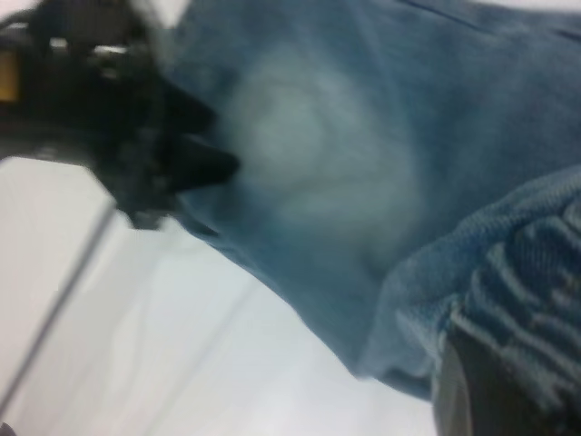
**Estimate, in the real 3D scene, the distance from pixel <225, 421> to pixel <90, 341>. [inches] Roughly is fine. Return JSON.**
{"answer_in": 7}

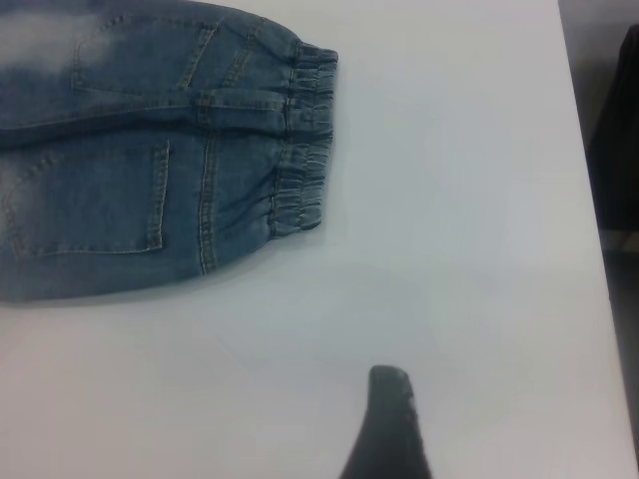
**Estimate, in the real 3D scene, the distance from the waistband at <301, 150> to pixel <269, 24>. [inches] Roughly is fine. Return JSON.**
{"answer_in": 6}

